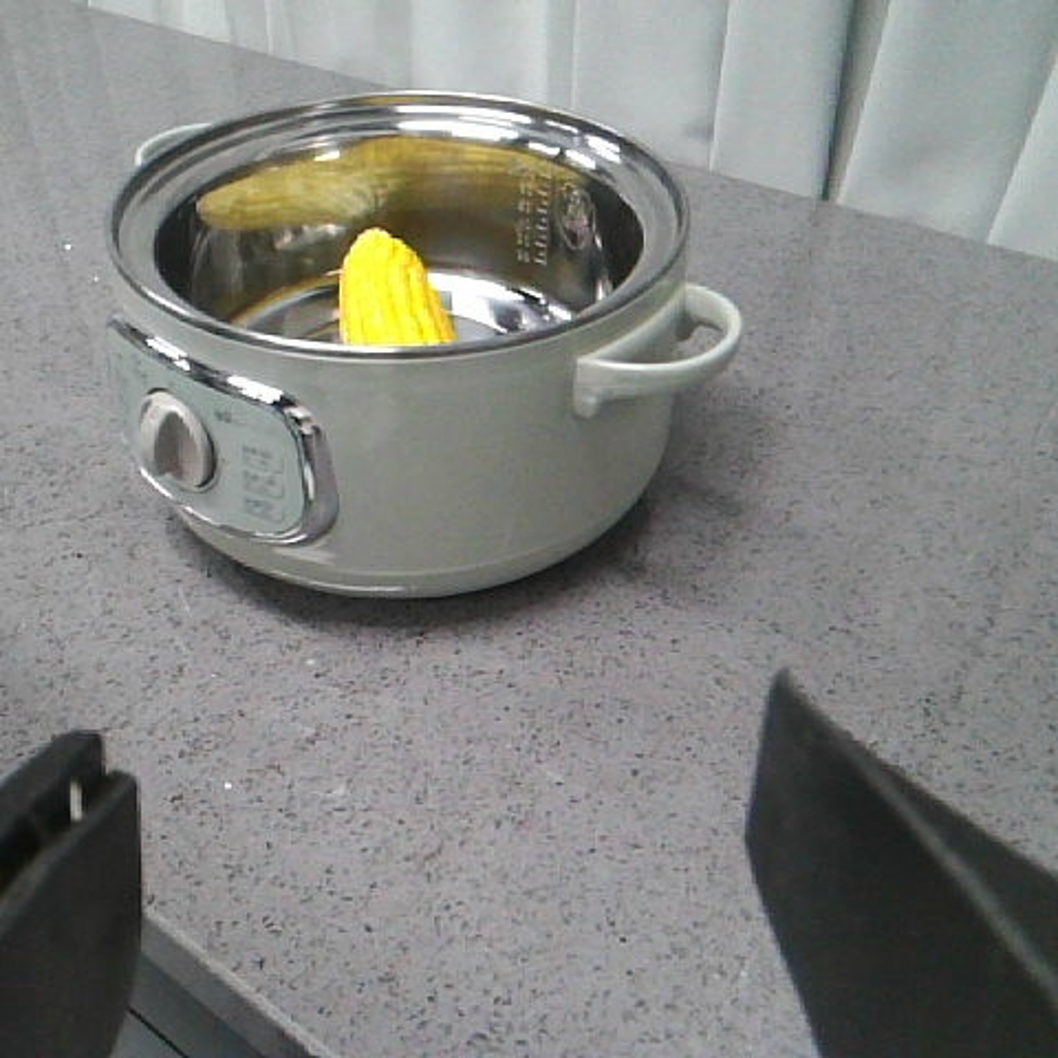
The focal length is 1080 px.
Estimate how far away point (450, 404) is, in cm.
37.7
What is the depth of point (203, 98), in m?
0.919
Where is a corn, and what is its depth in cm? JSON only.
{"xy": [391, 307], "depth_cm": 46.6}
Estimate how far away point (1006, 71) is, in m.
0.649
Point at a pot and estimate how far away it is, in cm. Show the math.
Position in the image: (450, 468)
Opposite edges: (109, 343), (735, 343)
Apparent size = 735 - 109 = 626 px
True size: about 23.6 cm
Distance = focal length * true size / apparent size = 1080 * 23.6 / 626 = 40.7 cm
